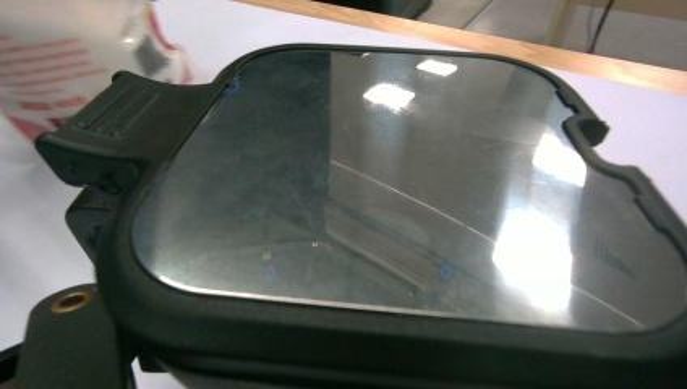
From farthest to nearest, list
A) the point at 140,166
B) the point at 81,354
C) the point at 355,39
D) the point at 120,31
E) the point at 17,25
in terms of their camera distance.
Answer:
the point at 355,39, the point at 120,31, the point at 17,25, the point at 140,166, the point at 81,354

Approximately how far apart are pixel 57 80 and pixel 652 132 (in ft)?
1.133

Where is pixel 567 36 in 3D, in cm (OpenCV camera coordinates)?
(76.2, -53.4, 118.3)

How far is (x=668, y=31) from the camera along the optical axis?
3.554ft

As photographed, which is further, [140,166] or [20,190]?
[20,190]

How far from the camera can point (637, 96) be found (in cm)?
23.1

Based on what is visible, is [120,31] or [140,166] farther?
[120,31]

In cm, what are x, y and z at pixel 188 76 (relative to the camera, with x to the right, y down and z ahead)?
(-11.2, -8.5, 25.5)

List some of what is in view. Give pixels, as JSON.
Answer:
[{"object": "lid", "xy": [405, 195]}]

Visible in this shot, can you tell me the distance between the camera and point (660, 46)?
1.102 metres

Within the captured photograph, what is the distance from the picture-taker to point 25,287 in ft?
0.549

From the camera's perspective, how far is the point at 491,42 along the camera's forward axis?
1.088 feet

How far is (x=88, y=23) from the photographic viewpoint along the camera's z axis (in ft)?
0.627

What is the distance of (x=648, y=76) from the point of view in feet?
0.892

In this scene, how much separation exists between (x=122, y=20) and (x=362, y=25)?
0.233 m

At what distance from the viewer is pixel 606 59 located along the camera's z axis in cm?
29.7

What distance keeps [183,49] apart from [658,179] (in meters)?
0.369
